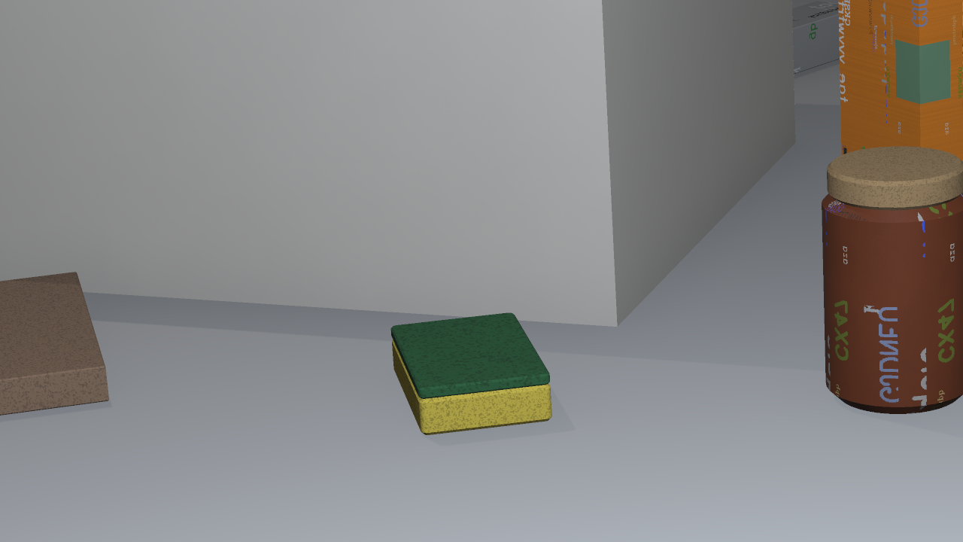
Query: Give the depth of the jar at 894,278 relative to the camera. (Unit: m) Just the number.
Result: 1.36
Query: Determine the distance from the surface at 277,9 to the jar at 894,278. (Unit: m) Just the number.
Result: 0.41
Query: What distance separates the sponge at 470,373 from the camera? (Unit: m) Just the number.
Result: 1.41
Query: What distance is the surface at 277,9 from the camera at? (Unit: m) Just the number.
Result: 1.56
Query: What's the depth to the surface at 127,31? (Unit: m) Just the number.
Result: 1.60
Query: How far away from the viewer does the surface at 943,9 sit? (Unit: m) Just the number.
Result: 1.42
